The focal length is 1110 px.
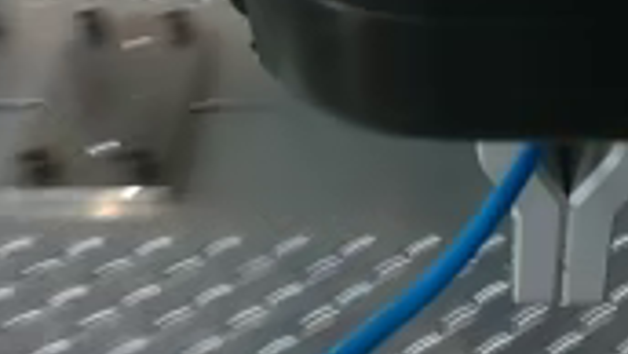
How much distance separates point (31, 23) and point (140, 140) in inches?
3.58

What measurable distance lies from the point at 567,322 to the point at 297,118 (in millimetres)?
125

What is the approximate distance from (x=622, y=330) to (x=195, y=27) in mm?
206

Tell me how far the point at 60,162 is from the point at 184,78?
2.26 inches

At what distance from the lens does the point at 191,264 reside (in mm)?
334

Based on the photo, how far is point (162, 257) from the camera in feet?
1.105

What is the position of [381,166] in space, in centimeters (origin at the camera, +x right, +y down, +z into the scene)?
(2.2, -0.4, 36.4)

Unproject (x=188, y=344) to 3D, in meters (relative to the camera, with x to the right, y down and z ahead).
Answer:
(-0.034, 0.046, 0.310)

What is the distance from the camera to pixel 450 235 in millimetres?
336

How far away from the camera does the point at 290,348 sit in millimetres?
307

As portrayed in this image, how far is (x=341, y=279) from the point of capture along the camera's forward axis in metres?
0.326

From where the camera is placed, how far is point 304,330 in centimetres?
31.1

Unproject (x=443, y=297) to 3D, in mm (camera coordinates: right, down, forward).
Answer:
(37, 35, 318)

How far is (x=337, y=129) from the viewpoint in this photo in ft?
1.245

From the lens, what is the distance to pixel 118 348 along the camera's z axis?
0.311 m

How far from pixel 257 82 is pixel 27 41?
87mm

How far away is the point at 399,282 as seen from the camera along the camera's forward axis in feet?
1.059
